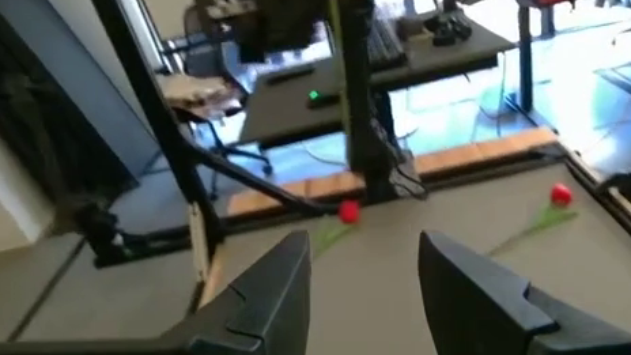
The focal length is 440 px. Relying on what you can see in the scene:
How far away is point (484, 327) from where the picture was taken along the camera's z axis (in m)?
0.071

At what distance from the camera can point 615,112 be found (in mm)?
2599

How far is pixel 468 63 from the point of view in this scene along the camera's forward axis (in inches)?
45.31

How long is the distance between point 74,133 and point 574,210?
10.881ft

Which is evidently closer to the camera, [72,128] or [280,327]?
[280,327]

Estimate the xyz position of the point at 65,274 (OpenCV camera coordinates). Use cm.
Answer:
(-148.9, 57.6, 269.2)

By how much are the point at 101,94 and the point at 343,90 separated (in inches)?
126.02

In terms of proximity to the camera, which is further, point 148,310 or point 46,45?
point 46,45

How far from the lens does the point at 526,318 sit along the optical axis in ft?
0.207

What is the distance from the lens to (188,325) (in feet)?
0.205

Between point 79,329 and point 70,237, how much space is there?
107.2cm

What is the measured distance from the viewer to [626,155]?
2.231m

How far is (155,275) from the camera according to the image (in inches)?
95.09

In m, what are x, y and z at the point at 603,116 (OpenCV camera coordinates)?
(1.745, -0.372, 2.593)

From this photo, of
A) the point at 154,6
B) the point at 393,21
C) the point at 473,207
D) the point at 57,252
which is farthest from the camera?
the point at 154,6

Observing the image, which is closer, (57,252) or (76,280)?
(76,280)

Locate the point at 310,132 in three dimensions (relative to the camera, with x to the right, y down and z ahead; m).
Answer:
(-0.011, -0.124, 1.222)

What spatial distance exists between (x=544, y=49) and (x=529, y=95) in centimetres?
114.3

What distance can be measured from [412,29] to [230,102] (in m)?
1.615

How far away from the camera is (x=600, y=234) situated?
2.259 ft

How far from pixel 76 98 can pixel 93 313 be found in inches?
64.04

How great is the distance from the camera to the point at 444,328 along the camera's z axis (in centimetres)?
8.8

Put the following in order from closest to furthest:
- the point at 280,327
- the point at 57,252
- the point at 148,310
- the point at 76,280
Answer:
1. the point at 280,327
2. the point at 148,310
3. the point at 76,280
4. the point at 57,252
